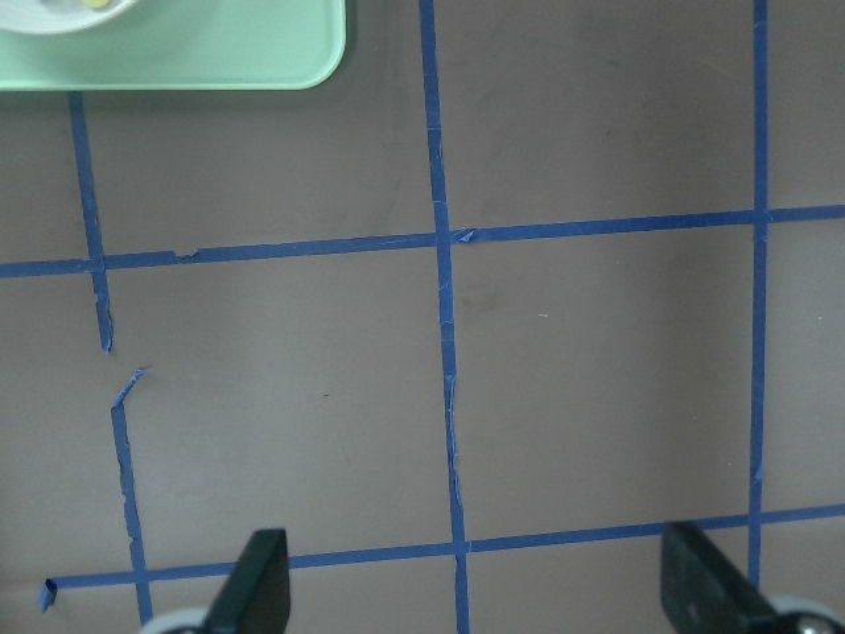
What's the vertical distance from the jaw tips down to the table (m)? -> 0.295
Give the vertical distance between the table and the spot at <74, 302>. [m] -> 0.000
